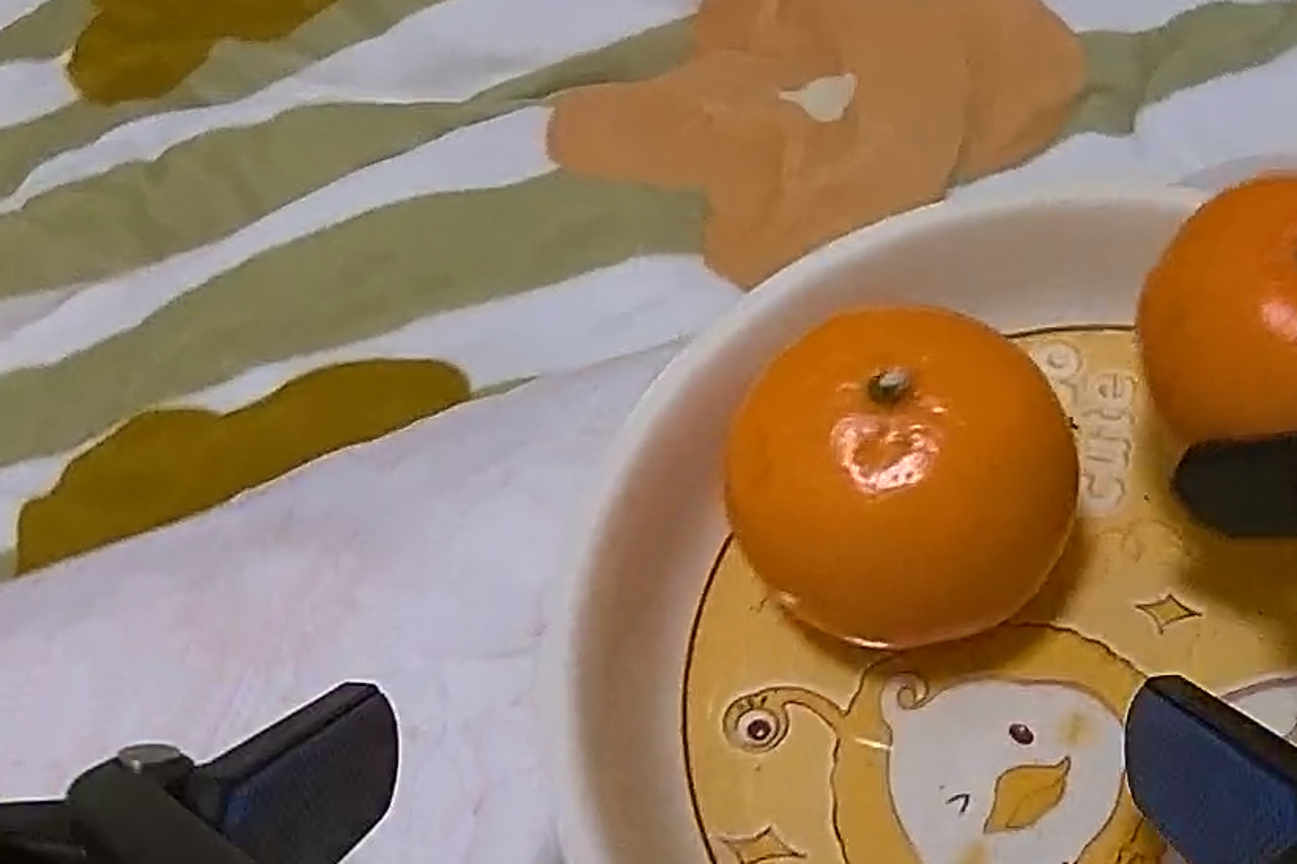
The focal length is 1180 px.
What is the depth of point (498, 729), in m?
0.220
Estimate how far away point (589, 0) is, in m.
0.648
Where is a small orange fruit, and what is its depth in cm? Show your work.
Location: (897, 452)
Opposite edges: (724, 477), (1077, 477)
Size in pixels = 1077 − 724 = 353 px
Actual size ≈ 6.0 cm
Depth = focal length × actual size / size in pixels = 1180 × 6.0 / 353 = 20.1 cm
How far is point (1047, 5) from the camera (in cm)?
59.7
